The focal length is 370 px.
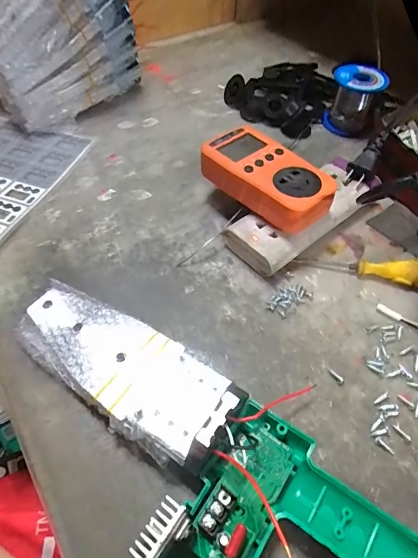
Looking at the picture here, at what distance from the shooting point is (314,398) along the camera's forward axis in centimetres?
28.1

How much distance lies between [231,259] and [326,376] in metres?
0.135

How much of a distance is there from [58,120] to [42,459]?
39.6 centimetres

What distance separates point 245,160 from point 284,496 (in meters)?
0.273

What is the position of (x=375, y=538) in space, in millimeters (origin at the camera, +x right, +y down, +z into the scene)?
(93, 146, 209)

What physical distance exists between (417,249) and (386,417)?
7.06 inches

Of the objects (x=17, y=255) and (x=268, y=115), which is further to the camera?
(x=268, y=115)

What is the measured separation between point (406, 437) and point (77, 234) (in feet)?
1.079

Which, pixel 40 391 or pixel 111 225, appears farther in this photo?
pixel 111 225

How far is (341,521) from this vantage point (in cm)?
21.5

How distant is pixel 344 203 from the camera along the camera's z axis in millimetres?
372

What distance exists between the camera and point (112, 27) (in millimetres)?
457

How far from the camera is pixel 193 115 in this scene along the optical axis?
1.612 ft

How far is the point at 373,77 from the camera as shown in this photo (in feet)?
1.475

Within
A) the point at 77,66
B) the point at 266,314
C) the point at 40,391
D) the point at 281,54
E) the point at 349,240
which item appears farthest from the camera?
the point at 281,54

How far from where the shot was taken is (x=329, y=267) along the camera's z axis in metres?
0.354

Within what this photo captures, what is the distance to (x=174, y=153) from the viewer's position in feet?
1.482

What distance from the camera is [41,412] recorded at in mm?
268

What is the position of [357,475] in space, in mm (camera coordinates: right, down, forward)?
(101, 133, 251)

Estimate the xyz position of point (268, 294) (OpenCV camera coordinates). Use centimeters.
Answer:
(5.3, 1.4, 33.3)

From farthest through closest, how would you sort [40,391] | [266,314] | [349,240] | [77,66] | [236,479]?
[77,66]
[349,240]
[266,314]
[40,391]
[236,479]

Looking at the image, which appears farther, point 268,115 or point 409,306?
point 268,115

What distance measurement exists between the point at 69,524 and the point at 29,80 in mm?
442
